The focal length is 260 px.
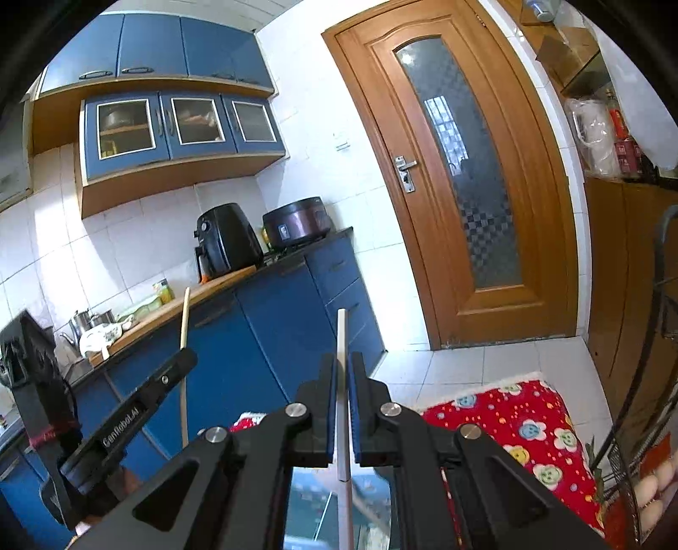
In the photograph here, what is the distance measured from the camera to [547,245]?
88.7 centimetres

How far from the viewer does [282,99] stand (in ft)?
3.854

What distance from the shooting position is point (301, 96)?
112.6 centimetres

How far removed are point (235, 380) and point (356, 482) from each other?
65.2 cm

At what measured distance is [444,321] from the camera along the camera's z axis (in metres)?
1.310

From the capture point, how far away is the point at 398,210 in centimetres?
118.1

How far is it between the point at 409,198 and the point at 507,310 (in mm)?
736

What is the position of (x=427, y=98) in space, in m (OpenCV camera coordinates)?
(0.393, -0.885, 0.881)

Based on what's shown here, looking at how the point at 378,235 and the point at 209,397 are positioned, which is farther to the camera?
the point at 378,235

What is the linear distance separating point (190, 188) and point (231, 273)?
69.0cm

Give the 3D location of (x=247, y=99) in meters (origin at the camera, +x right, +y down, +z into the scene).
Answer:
(-0.512, -1.076, 1.066)

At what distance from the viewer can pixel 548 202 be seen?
809 mm

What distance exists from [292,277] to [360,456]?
0.938 meters

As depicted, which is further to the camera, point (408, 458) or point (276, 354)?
point (276, 354)

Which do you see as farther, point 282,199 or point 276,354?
point 282,199

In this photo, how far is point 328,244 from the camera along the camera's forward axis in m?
1.197

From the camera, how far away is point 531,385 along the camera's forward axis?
0.289 meters

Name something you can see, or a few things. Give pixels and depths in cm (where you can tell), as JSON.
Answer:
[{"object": "red floral cloth", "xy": [509, 415], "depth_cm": 26.6}, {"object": "whiter stick", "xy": [341, 339]}, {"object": "black wire rack", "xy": [661, 296]}]
